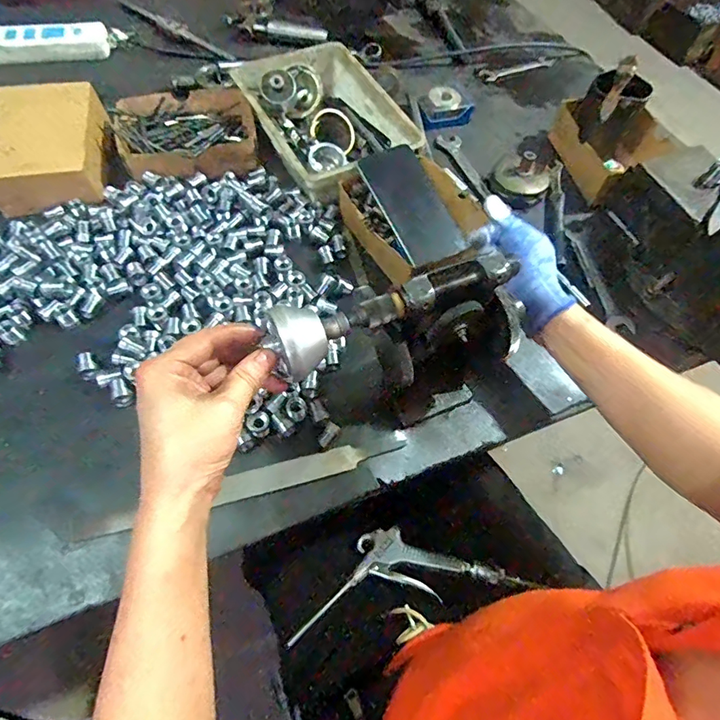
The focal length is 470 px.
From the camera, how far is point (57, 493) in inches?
16.41

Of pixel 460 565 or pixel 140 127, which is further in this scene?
pixel 140 127

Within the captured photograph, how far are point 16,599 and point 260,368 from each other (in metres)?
0.291

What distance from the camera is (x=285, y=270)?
54.3 cm

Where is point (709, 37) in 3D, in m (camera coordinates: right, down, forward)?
(1.497, -1.380, 1.991)

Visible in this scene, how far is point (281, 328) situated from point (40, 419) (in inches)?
11.80

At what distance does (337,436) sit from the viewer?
0.453 meters

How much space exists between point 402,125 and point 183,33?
1.477 feet

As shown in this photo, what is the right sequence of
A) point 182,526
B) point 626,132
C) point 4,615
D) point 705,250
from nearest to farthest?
point 182,526, point 4,615, point 705,250, point 626,132

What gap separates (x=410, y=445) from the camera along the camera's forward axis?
0.467 m

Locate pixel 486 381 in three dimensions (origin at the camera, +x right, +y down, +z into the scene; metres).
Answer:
(0.135, 0.023, 0.500)

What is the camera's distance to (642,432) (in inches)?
16.19

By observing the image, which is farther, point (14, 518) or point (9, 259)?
point (9, 259)

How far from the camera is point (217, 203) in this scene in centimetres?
57.8

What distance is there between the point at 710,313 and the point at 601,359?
206 millimetres

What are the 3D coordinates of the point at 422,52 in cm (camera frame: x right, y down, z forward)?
(11.4, -56.3, 85.0)

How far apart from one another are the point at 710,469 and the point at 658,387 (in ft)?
0.243

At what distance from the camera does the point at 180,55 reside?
0.757 m

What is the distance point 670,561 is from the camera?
0.985 meters

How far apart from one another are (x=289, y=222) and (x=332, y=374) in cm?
22.0

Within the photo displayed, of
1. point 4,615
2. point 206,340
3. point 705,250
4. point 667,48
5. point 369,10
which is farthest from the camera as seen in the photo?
point 667,48

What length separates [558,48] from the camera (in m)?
0.849

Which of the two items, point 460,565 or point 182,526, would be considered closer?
point 182,526
